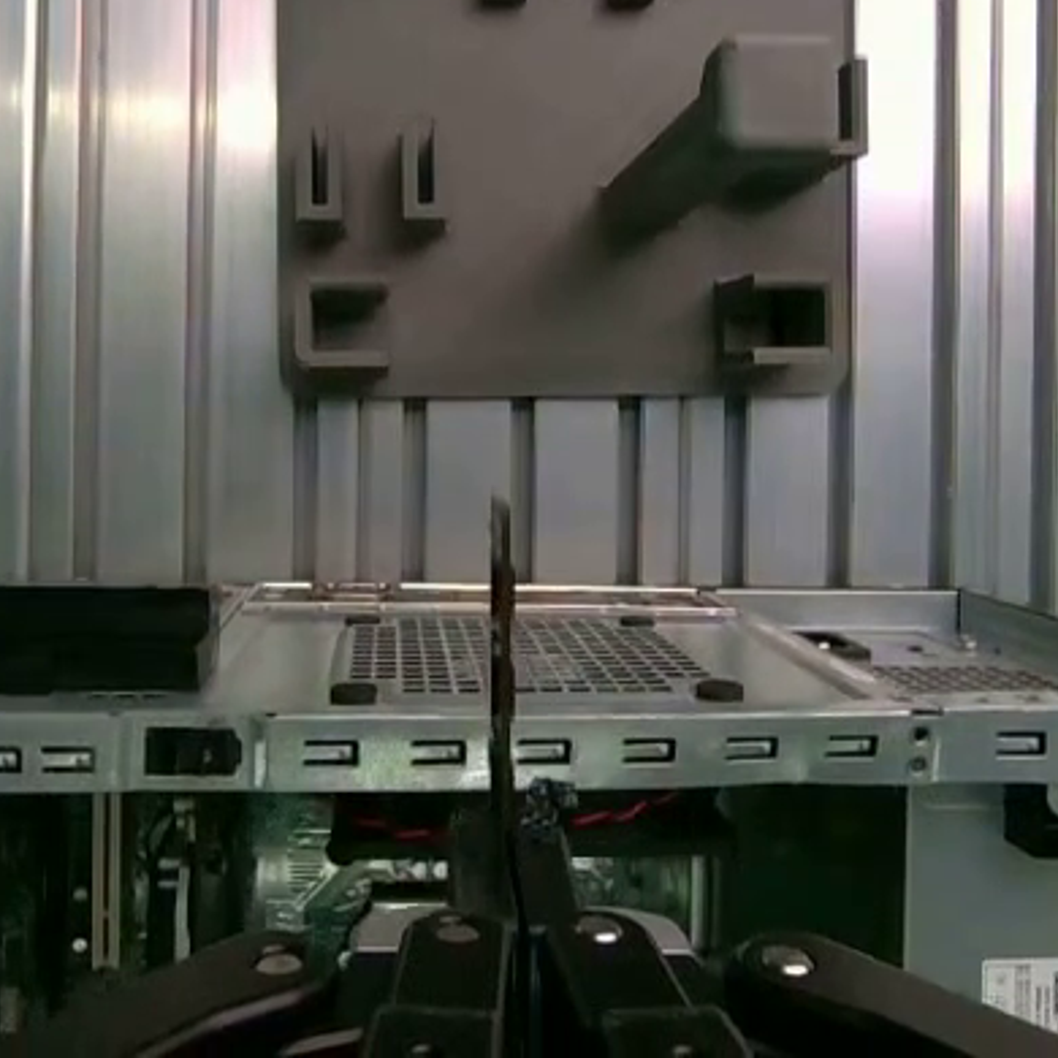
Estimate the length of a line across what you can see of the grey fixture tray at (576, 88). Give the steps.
Actual size ≈ 20.1 cm
Opposite edges: (280, 95), (863, 85)
Apparent size = √((863 - 280)² + (95 - 85)²) = 583 px
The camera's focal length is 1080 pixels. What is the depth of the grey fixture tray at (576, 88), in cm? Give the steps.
Depth = focal length × actual size / apparent size = 1080 × 20.1 / 583 = 37.2 cm
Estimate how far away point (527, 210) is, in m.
0.39
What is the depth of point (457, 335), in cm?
38.8
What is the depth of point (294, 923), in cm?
37.6
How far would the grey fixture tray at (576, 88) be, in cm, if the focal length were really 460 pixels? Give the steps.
Depth = focal length × actual size / apparent size = 460 × 20.1 / 583 = 15.9 cm
